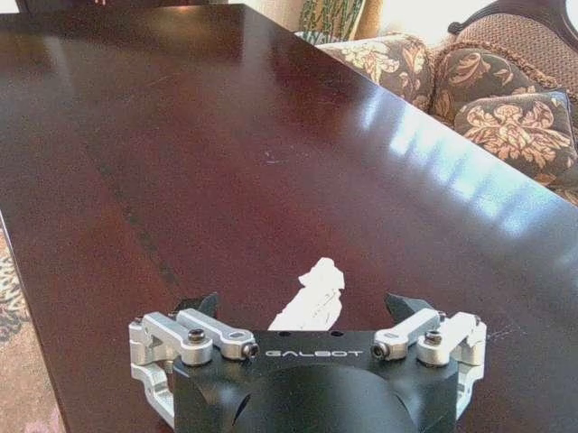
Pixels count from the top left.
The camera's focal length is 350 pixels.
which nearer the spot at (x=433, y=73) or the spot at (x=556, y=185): spot at (x=556, y=185)
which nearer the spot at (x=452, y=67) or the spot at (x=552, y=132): spot at (x=552, y=132)
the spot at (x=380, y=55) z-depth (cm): 120
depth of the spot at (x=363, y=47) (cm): 121
